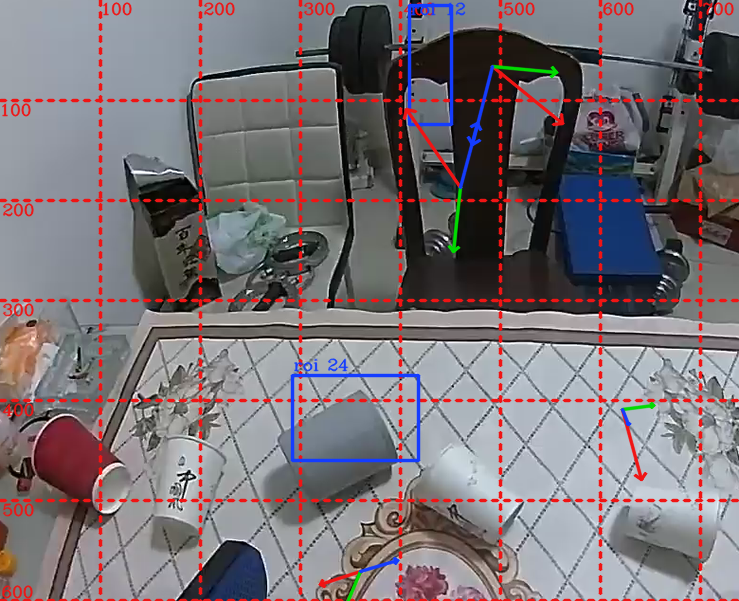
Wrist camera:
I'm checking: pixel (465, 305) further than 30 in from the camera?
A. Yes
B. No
A
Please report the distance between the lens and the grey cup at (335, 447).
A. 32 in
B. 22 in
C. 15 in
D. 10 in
B
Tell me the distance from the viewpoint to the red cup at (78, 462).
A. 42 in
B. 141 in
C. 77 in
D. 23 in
D
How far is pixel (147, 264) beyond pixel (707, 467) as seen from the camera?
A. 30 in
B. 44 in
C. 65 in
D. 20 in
A
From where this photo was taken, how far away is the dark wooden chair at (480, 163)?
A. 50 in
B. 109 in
A
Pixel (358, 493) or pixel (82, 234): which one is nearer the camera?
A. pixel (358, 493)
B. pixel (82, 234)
A
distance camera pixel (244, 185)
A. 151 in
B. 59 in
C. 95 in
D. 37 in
B
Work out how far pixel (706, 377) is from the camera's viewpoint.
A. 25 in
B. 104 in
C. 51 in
A
